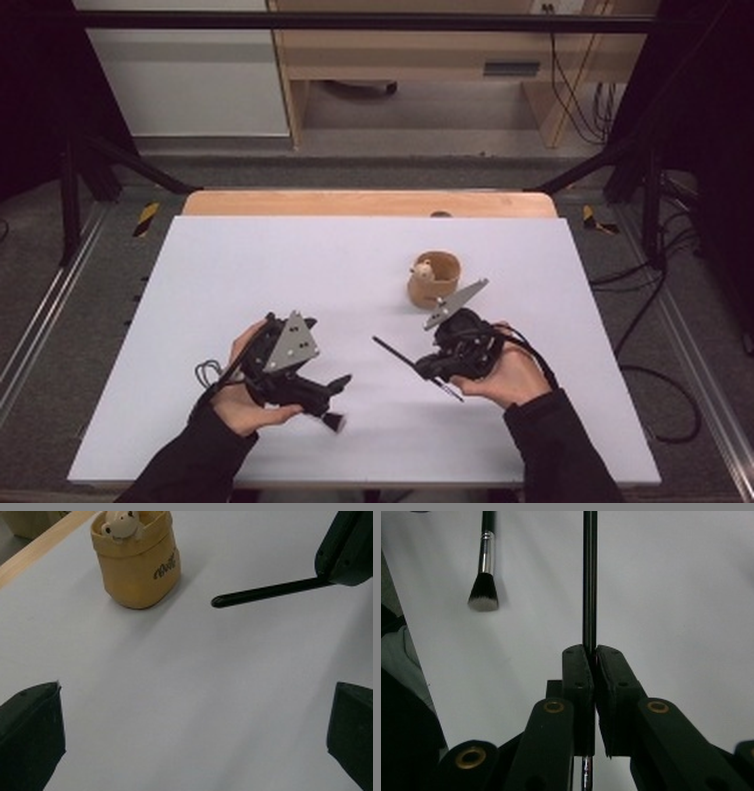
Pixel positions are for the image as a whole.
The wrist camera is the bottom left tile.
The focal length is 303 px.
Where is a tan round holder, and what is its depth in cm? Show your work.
Location: (137, 560)
Edges: (99, 565), (177, 549)
Size in pixels = sqrt((177 - 99)^2 + (565 - 549)^2) = 80 px
Actual size: about 7.7 cm
Distance from the camera = focal length * actual size / size in pixels = 303 * 7.7 / 80 = 29.2 cm
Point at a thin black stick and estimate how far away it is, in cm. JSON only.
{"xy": [266, 590], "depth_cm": 14.7}
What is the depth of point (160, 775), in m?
0.210
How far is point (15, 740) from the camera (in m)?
0.069
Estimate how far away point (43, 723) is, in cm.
8.2
